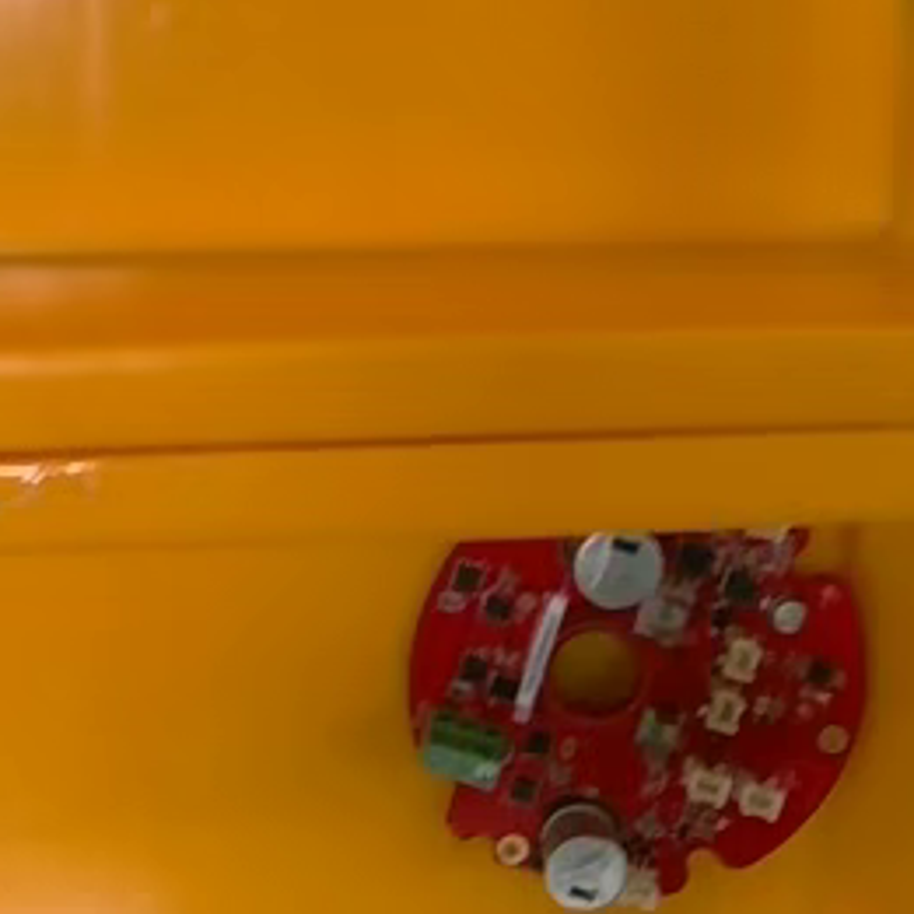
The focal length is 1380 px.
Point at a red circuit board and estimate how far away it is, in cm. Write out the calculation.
Position in the image: (740, 691)
Endpoints: (411, 722), (863, 710)
Size in the image = √((863 - 411)² + (722 - 710)²) = 452 px
True size ≈ 9.1 cm
Depth = focal length × true size / size in the image = 1380 × 9.1 / 452 = 27.8 cm
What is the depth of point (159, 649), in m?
0.28
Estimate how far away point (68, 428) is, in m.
0.20
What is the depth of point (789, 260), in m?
0.26
